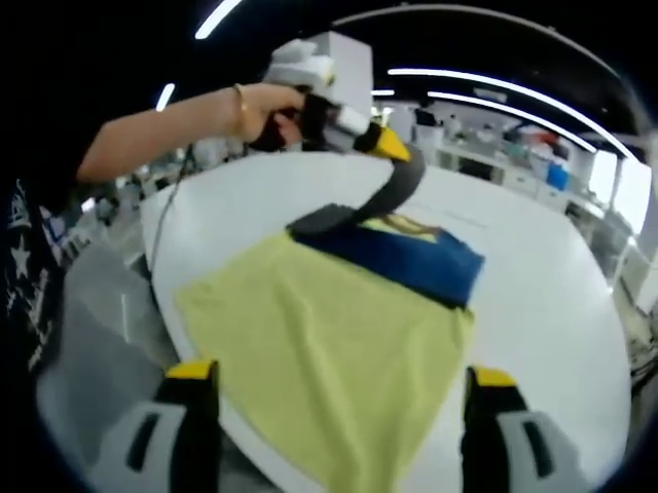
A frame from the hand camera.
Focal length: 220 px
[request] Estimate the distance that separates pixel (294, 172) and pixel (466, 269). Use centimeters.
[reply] 83 centimeters
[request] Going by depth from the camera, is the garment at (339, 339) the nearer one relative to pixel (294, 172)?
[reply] yep
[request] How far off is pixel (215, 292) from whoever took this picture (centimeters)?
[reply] 28 centimeters
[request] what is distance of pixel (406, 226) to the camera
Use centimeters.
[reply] 40 centimeters
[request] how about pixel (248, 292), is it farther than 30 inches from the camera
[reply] nope
